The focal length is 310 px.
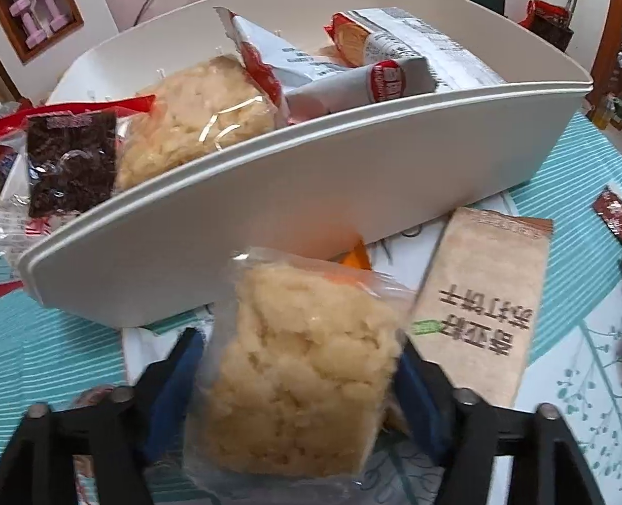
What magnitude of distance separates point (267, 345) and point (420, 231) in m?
0.111

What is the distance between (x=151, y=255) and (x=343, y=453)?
3.39 inches

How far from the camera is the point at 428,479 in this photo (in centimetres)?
10.0

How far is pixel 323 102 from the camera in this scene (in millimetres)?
102

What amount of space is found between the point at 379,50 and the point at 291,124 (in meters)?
0.101

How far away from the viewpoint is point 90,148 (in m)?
0.089

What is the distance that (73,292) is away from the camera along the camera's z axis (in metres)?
0.087

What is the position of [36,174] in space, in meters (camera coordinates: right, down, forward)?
(-0.097, -0.028, 0.077)

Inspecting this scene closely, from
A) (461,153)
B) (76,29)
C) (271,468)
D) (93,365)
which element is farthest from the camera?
(76,29)

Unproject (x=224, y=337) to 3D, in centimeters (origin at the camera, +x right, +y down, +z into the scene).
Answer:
(-2.6, 2.6, 8.9)

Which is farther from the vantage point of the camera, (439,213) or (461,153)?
(439,213)

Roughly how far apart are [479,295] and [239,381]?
10.0cm

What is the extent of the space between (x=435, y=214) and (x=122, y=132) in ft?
0.479

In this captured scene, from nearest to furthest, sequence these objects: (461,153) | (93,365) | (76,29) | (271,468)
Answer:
1. (271,468)
2. (461,153)
3. (93,365)
4. (76,29)

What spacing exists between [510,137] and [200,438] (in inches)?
6.44

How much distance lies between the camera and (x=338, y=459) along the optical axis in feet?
0.265

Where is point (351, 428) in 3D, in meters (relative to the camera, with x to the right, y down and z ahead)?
(0.013, 0.052, 0.082)

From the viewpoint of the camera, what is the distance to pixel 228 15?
0.102m

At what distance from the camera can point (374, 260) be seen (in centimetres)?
15.6

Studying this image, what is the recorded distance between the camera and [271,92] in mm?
102

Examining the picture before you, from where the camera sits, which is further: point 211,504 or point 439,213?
point 439,213

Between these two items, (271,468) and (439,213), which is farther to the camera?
(439,213)

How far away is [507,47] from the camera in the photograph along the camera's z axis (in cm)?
15.3
